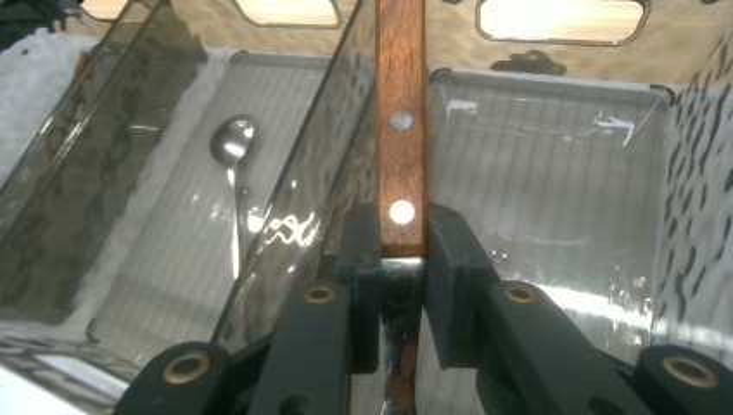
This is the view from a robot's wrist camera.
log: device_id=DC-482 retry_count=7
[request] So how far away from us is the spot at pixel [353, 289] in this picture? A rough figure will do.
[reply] 3 inches
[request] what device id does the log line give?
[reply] it's DC-482
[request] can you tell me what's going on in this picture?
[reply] a dark gripper is holding a wooden-handled utensil above clear, smoky plastic bins, and a metal spoon lies in the left one.
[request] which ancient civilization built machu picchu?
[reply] the inca built machu picchu in the 15th century.
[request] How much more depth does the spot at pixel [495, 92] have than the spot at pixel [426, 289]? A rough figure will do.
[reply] 7 inches
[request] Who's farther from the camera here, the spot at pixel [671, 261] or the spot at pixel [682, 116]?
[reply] the spot at pixel [682, 116]
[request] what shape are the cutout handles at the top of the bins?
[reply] they're wide rectangles with rounded corners.
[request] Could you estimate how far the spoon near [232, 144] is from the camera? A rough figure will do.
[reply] 12 inches
